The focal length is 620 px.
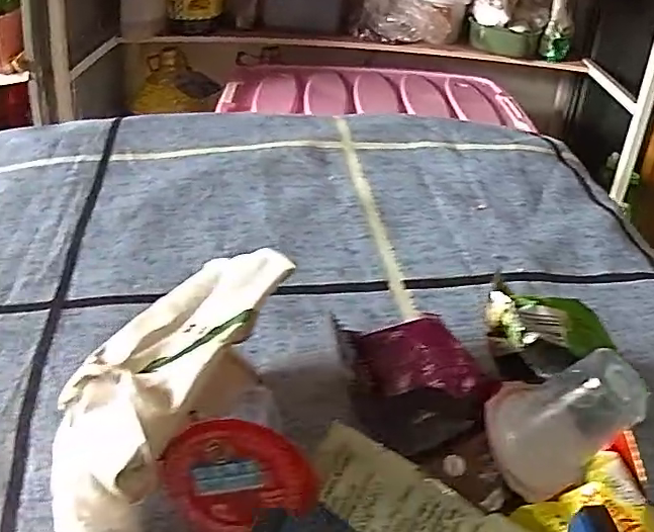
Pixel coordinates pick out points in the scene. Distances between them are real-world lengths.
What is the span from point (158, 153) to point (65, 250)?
11.8 cm

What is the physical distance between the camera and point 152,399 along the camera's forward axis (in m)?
0.168

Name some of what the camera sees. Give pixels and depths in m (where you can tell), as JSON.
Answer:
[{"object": "maroon packet", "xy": [415, 368], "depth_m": 0.208}, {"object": "pale barcode wrapper", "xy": [435, 530], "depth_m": 0.170}, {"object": "yellow wrapper", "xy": [632, 519]}, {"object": "green packet", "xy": [547, 322], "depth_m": 0.216}, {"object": "pink storage box", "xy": [374, 95], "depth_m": 1.092}, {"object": "clear plastic cup", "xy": [563, 418]}]

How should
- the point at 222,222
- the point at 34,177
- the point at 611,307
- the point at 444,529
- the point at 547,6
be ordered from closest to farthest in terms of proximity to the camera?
the point at 444,529, the point at 611,307, the point at 222,222, the point at 34,177, the point at 547,6

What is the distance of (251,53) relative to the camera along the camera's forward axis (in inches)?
49.78

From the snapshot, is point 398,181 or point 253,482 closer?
point 253,482

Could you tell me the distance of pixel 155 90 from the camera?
128.4cm

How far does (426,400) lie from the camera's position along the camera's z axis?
0.667 feet

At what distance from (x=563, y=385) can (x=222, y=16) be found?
120.3 cm

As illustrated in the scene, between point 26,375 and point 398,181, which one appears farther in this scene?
point 398,181

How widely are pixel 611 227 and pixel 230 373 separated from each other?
25.9 cm

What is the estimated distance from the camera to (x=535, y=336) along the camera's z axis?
8.06 inches

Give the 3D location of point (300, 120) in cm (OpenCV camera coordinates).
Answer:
(-2.2, -10.8, 45.7)

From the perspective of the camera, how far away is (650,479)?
207 mm

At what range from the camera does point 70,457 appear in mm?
184

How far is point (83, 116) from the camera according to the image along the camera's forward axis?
1111 mm

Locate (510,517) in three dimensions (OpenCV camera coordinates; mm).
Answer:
(56, 78, 175)

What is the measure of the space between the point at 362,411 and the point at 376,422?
0.033 feet
